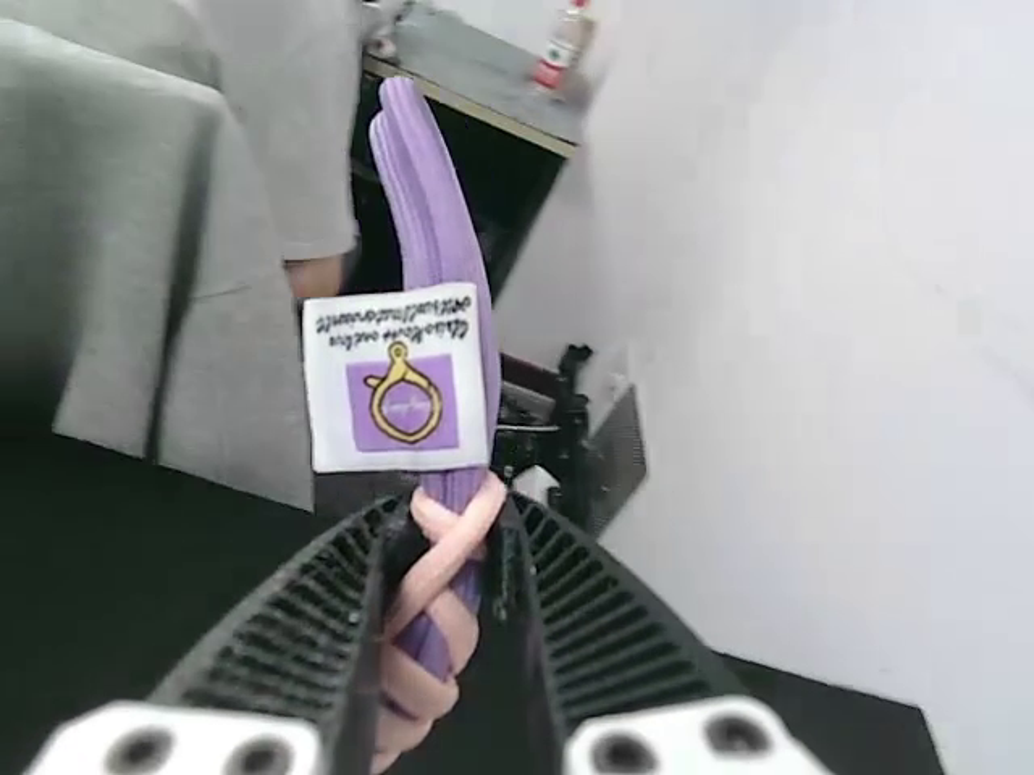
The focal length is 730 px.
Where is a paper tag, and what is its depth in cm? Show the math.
Location: (393, 359)
Opposite edges: (307, 387), (482, 373)
Size in the image = sqrt((482 - 307)**2 + (387 - 373)**2) = 176 px
True size ~ 3.1 cm
Distance from the camera = focal length * true size / size in the image = 730 * 3.1 / 176 = 12.9 cm
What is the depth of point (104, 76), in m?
0.452
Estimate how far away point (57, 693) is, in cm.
37.8
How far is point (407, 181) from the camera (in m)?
0.133
